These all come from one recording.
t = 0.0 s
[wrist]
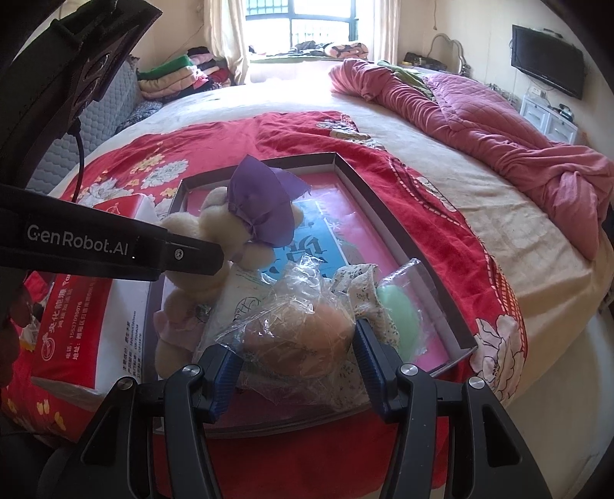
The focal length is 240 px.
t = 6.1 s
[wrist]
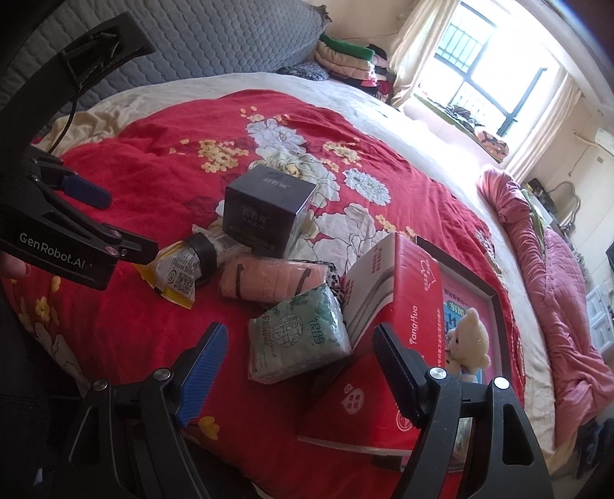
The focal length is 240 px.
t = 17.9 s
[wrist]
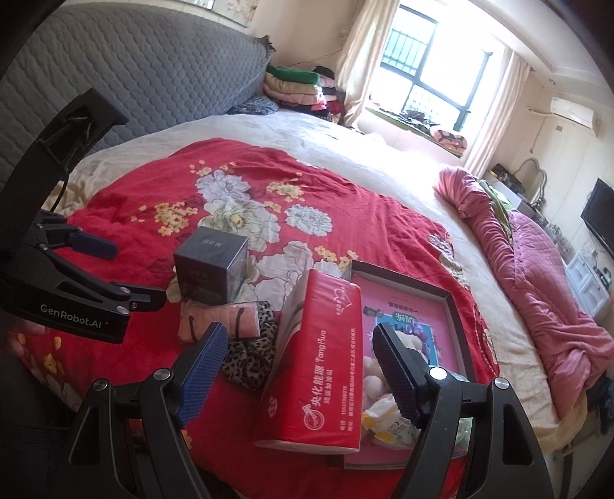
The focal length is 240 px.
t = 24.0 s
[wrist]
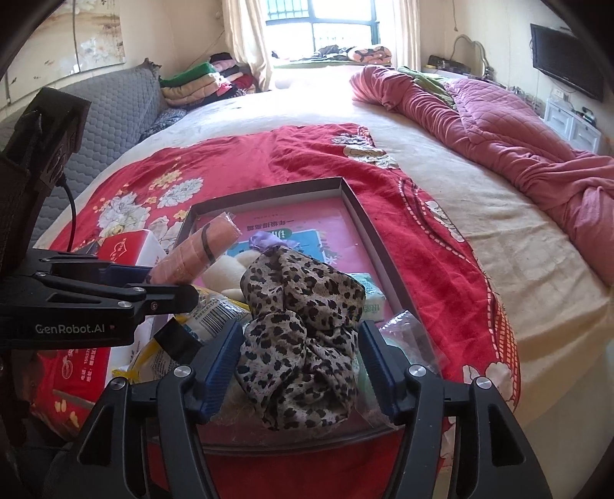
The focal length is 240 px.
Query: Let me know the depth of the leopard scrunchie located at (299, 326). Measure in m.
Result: approx. 0.120 metres
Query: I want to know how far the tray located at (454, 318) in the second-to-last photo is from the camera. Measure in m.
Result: approx. 0.365 metres
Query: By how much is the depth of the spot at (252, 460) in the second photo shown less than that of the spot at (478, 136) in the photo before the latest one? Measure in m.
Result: 1.886 metres
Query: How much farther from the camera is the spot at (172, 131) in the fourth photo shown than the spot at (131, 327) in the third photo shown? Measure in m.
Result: 0.697 metres
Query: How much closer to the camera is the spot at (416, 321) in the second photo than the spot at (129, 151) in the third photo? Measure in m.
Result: 0.368 metres
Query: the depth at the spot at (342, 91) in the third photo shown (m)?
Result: approx. 2.094 metres
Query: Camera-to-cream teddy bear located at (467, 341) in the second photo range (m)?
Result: approx. 0.181 metres
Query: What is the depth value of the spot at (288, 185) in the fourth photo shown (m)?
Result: approx. 0.322 metres
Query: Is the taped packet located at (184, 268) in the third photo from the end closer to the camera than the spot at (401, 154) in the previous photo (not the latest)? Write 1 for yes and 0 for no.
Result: 1
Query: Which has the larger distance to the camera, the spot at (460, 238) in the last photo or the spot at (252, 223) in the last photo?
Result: the spot at (252, 223) in the last photo
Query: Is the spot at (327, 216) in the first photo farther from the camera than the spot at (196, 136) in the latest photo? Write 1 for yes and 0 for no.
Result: 0
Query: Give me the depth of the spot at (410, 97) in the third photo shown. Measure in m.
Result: approx. 2.596 metres
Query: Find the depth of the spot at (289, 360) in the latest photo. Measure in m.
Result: approx. 0.105 metres
